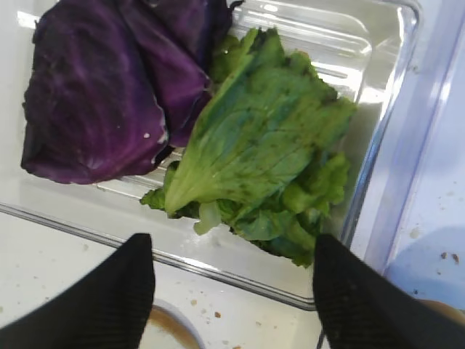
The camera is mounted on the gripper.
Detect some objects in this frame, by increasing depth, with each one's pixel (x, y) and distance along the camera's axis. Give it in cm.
green lettuce: [259, 161], 16.6 cm
purple cabbage: [179, 83], 17.0 cm
purple cabbage: [93, 114], 17.6 cm
clear plastic container: [364, 49], 18.6 cm
brown round object: [160, 318], 22.2 cm

